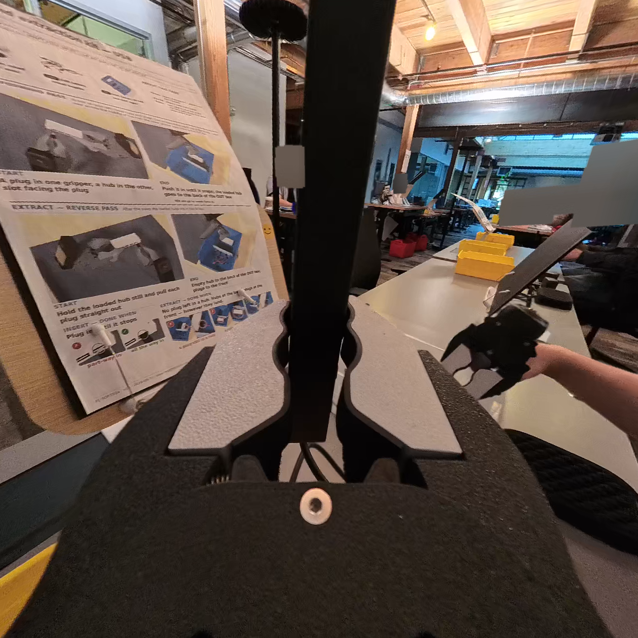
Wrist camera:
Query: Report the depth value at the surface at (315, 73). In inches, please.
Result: Around 2.8 in
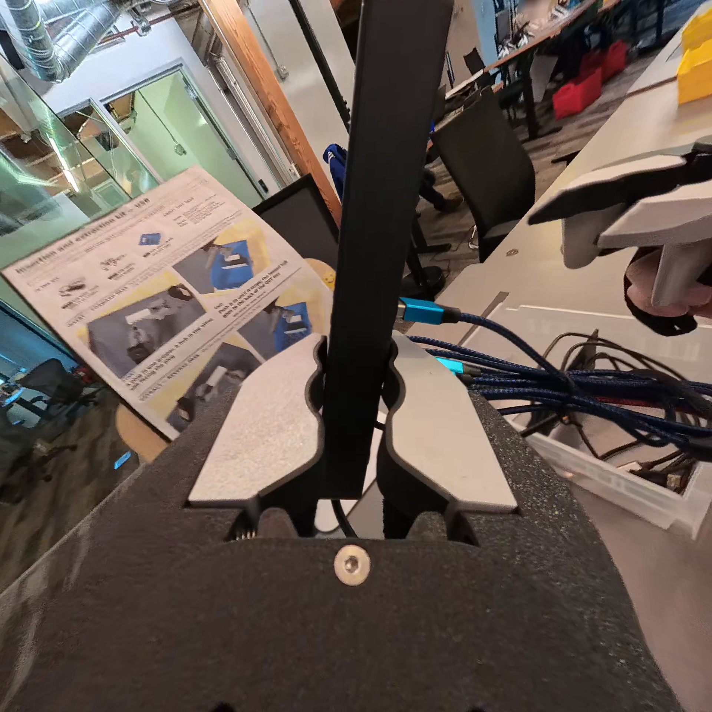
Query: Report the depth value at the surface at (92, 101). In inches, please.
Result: Around 106.3 in
